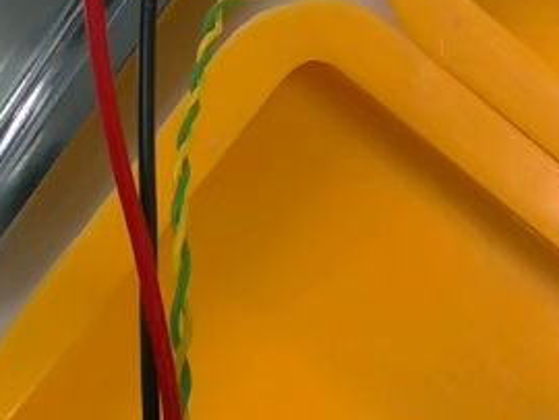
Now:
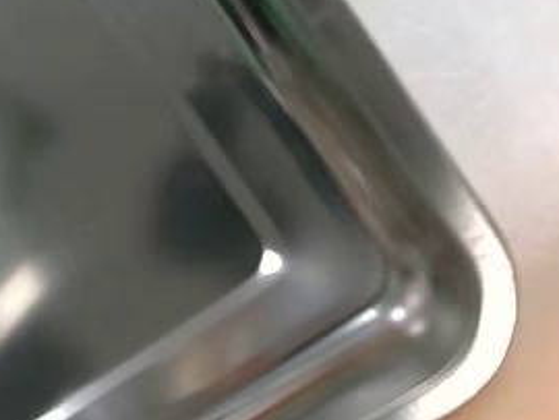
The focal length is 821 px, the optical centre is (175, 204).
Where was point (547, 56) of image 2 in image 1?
out of view
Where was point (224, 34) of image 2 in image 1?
out of view
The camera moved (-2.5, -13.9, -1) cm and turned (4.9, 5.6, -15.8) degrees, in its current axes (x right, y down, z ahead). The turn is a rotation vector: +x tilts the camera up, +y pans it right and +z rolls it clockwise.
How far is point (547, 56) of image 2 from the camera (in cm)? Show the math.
Match in image 1: out of view, so can't triangulate
Depth by eye ≈ 24.1 cm
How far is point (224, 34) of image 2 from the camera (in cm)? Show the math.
Match in image 1: out of view, so can't triangulate
Depth by eye ≈ 24.7 cm
